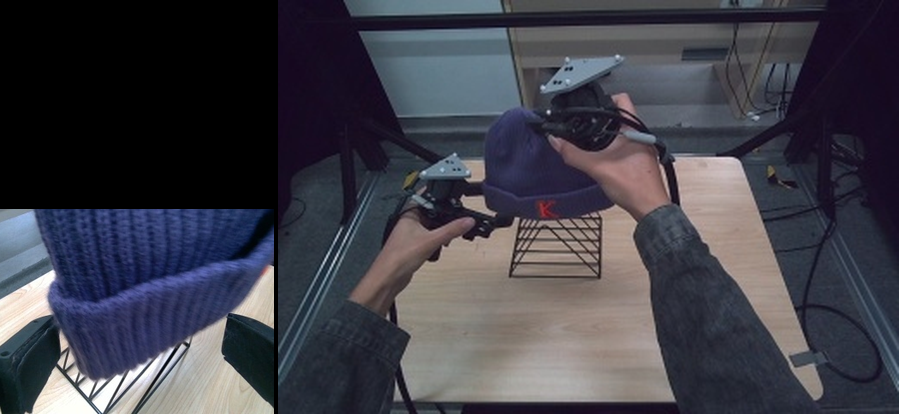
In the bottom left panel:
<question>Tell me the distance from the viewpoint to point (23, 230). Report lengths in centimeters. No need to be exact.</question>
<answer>The camera is separated from point (23, 230) by 158 cm.</answer>
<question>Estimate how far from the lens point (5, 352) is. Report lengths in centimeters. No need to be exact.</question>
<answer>The z-distance from the camera to point (5, 352) is 6 cm.</answer>
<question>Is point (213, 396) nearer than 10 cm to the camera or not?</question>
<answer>No</answer>
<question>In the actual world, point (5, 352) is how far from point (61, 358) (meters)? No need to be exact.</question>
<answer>The distance from point (5, 352) to point (61, 358) is 0.27 m.</answer>
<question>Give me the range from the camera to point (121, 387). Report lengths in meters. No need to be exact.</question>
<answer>The camera is separated from point (121, 387) by 0.29 m.</answer>
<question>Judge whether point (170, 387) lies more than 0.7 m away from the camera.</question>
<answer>No</answer>
